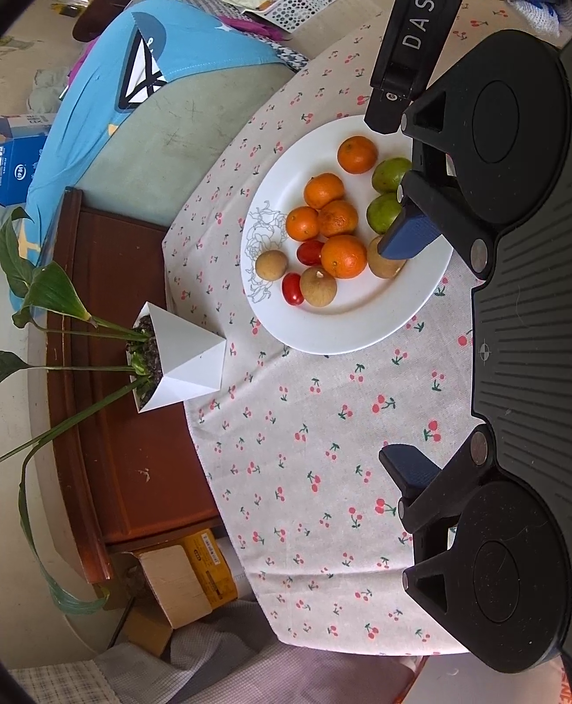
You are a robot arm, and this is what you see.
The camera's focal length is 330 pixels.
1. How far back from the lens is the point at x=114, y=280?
37.3cm.
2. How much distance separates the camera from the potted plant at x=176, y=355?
28.7cm.
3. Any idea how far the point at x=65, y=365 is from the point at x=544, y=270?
35.7cm.
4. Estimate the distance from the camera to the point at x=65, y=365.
26.5cm.
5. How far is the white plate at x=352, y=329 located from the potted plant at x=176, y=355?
16.3cm.
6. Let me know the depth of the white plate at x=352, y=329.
23.0cm.
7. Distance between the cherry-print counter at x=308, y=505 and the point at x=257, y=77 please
49.0cm.
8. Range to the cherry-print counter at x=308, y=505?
26.1cm.
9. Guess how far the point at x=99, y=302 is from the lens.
34.3cm.
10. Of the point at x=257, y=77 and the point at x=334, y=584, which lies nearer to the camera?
The point at x=334, y=584.
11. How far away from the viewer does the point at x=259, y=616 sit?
38.7cm.
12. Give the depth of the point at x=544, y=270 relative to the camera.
4.3cm.
